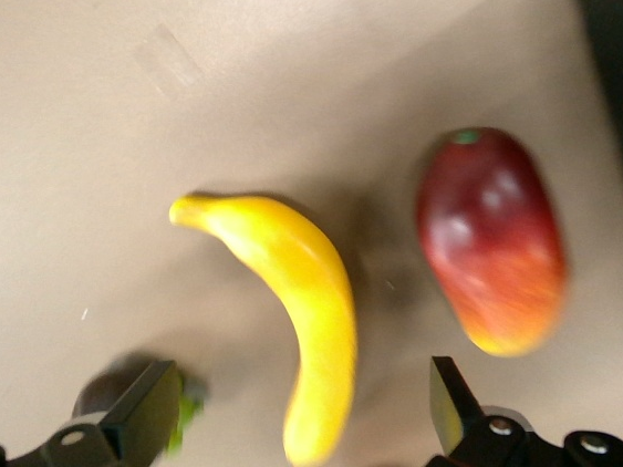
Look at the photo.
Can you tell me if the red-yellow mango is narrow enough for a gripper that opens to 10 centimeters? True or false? True
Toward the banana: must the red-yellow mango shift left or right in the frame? left
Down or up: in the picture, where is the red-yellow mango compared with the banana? up
